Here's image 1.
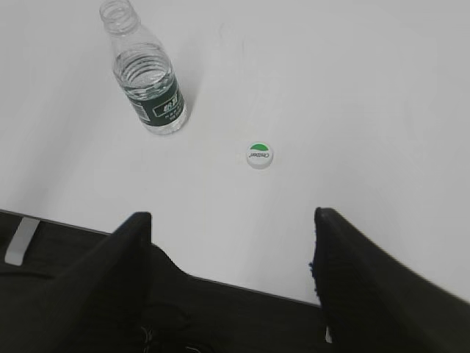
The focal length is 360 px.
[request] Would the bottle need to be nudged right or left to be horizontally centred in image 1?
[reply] Right
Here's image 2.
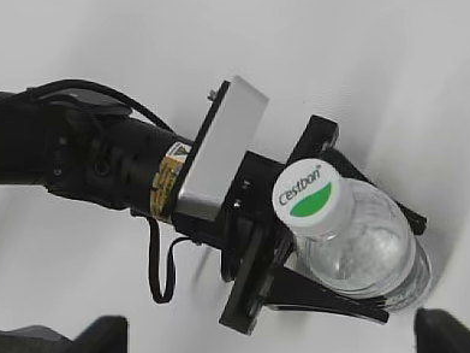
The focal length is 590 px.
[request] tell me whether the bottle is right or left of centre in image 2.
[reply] Right
